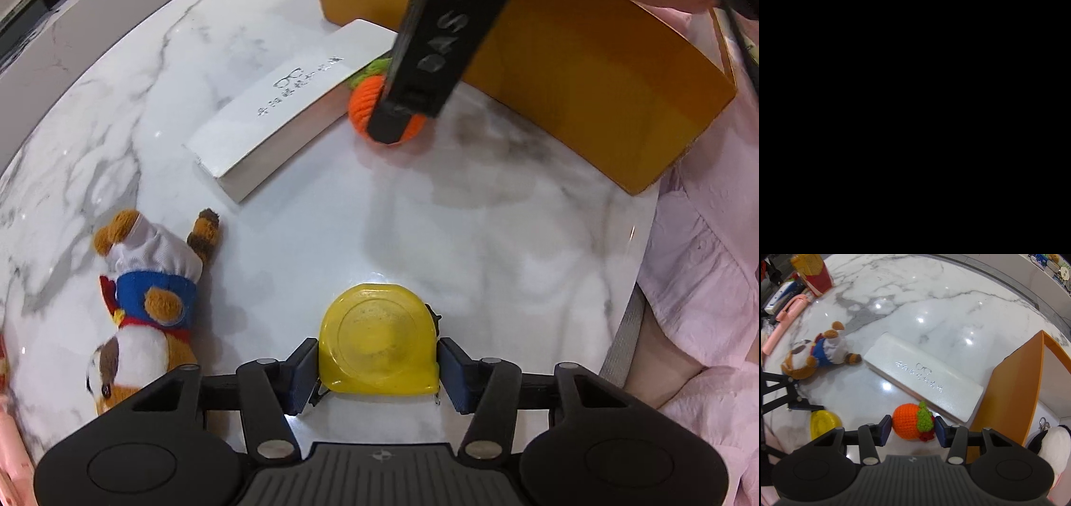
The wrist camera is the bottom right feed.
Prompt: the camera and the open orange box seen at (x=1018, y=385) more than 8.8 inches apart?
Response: No

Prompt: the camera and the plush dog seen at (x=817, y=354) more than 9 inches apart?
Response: No

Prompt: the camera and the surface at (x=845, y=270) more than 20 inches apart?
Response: No

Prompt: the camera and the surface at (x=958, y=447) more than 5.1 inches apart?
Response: No

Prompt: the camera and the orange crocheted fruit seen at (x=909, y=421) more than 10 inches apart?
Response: No

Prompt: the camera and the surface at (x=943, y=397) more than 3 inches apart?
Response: Yes

